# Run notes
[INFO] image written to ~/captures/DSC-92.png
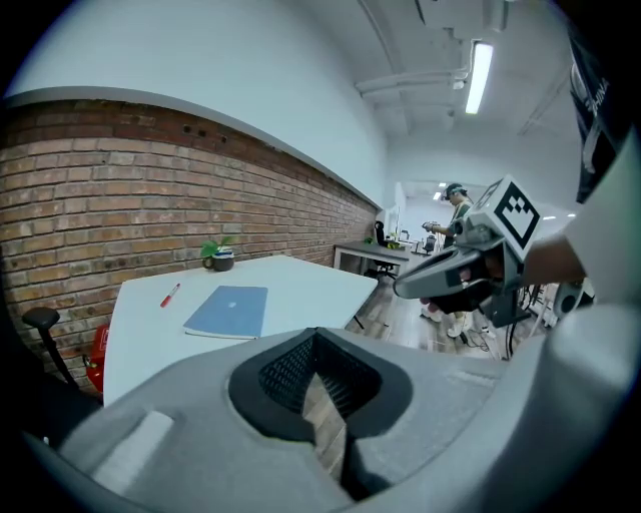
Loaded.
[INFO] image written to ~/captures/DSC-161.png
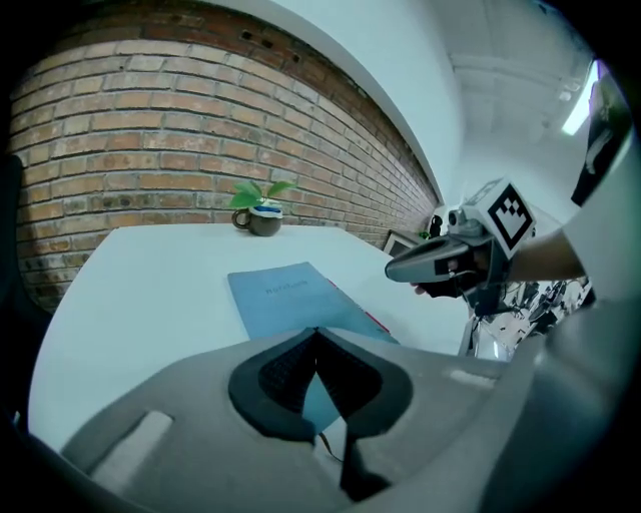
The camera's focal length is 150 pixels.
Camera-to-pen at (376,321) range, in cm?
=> 20.1cm.
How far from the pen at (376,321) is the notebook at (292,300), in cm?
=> 12.5cm.
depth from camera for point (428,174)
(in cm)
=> 129.3cm.
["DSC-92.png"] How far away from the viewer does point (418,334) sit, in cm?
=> 131.9cm.
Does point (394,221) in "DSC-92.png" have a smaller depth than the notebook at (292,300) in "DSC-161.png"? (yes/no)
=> No.
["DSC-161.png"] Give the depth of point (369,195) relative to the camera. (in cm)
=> 92.8cm.
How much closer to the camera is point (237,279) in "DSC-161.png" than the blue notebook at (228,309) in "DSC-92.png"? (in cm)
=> 10.8cm.
